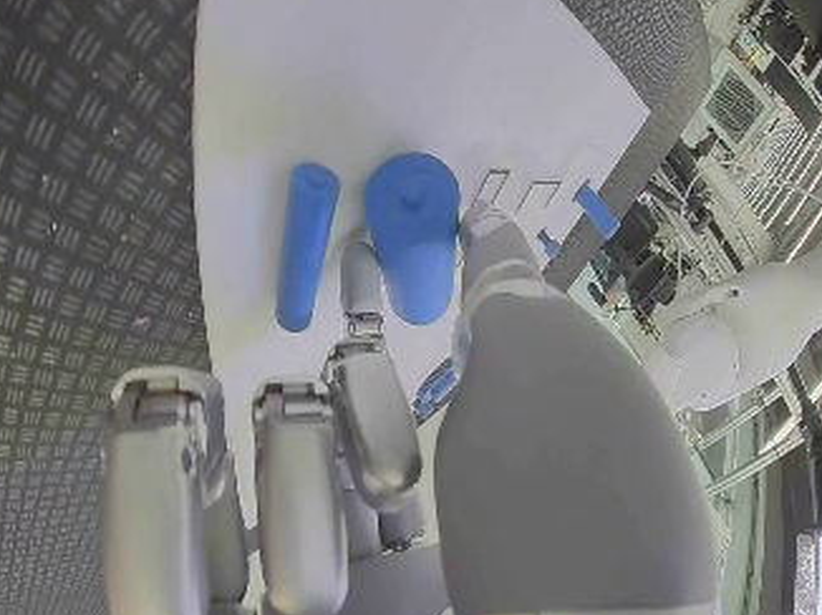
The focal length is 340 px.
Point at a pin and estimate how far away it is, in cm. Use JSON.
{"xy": [306, 243], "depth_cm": 9.7}
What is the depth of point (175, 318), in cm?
9.7
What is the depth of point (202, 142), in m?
0.069
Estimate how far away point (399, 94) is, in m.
0.100
